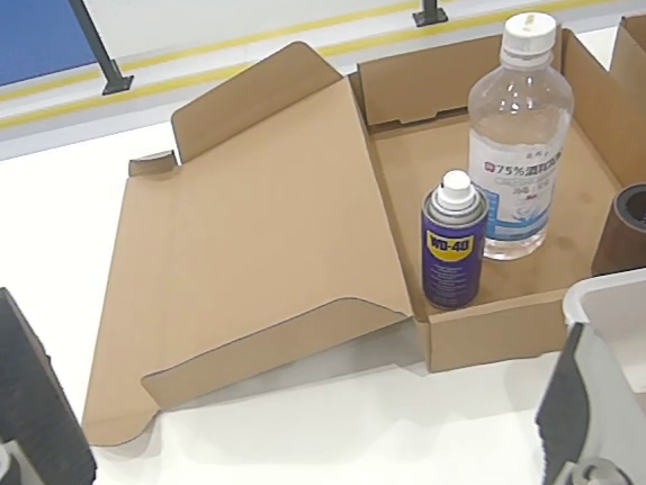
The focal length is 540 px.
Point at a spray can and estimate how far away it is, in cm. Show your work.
Location: (452, 217)
Endpoints: (422, 239), (483, 239)
Size in the image = 483 − 422 = 61 px
True size ≈ 4.0 cm
Depth = focal length × true size / size in the image = 540 × 4.0 / 61 = 35.4 cm
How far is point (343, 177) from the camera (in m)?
0.453
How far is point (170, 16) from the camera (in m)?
2.394
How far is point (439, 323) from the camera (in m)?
0.348
